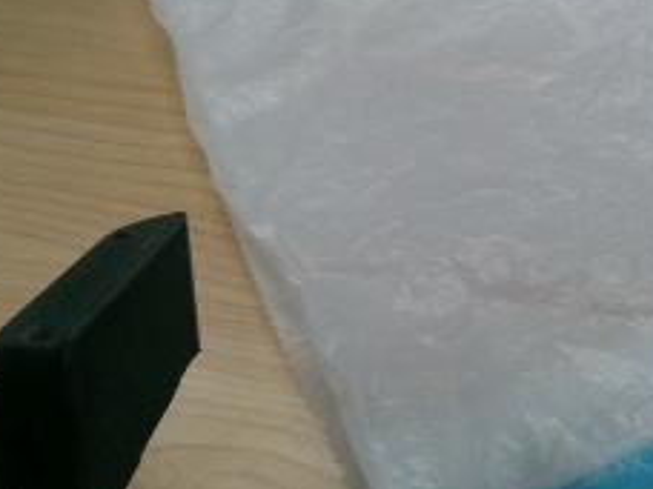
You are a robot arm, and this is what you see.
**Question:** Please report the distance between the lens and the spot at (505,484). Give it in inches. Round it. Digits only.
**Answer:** 5

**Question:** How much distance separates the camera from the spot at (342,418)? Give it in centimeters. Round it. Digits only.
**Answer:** 14

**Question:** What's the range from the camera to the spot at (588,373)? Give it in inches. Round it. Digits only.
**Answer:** 5

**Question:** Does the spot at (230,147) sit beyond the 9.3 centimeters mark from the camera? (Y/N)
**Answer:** Y.

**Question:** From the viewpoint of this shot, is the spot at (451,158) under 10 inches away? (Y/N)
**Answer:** Y.

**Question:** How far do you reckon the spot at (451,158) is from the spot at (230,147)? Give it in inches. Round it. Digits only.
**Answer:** 3

